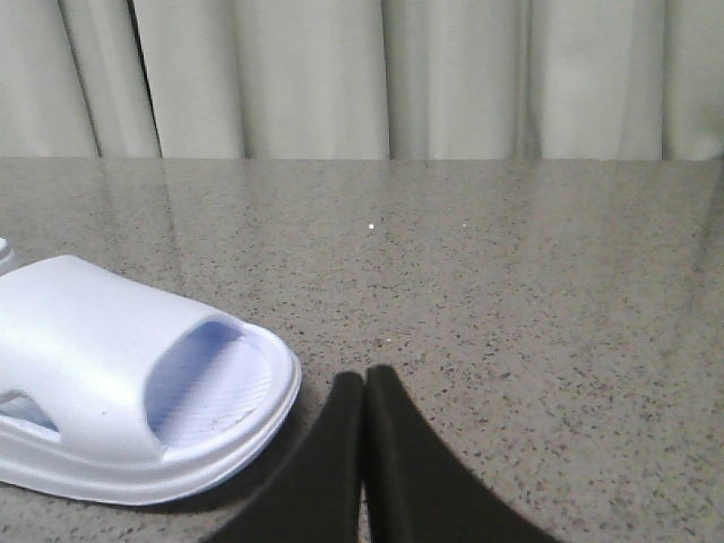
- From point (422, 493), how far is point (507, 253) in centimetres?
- 33.2 cm
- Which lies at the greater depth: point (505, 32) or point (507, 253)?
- point (505, 32)
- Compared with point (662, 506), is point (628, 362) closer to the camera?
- no
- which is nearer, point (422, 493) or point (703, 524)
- point (422, 493)
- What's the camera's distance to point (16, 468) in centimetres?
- 20.2 cm
